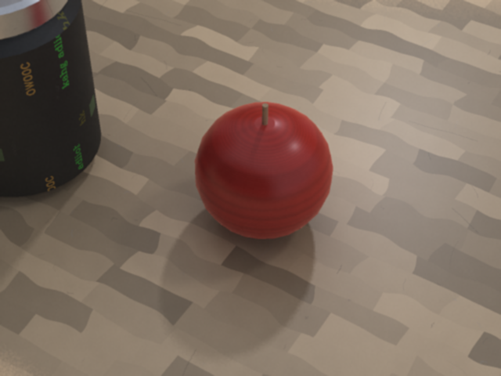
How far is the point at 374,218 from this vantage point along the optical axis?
42.9 centimetres

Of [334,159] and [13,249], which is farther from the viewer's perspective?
[334,159]

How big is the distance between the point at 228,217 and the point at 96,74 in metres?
0.146

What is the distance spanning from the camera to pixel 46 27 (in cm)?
37.9

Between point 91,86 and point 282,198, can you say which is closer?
point 282,198

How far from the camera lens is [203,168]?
39.5 centimetres

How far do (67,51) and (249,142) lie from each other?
86 mm

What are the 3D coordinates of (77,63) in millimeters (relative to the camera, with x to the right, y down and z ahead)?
(-75, -54, 402)

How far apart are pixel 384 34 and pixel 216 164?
0.180 meters

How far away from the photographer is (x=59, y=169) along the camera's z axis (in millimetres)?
426

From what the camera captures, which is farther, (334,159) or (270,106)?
(334,159)

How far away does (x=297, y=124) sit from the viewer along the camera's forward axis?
394mm

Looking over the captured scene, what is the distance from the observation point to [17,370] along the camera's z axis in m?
0.372

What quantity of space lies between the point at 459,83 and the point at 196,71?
0.140m

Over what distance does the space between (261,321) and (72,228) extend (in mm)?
100

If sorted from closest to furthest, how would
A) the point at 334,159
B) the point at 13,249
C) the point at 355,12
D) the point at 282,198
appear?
the point at 282,198, the point at 13,249, the point at 334,159, the point at 355,12

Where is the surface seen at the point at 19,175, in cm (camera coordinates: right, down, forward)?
(-10.4, -0.6, 41.9)

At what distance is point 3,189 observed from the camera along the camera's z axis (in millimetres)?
425

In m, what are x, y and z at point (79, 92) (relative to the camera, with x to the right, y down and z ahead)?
(-0.076, -0.042, 0.412)

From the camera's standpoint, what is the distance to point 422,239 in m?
0.421

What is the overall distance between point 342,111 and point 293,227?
0.336 ft

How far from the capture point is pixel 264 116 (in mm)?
386

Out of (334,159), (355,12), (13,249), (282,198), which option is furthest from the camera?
(355,12)
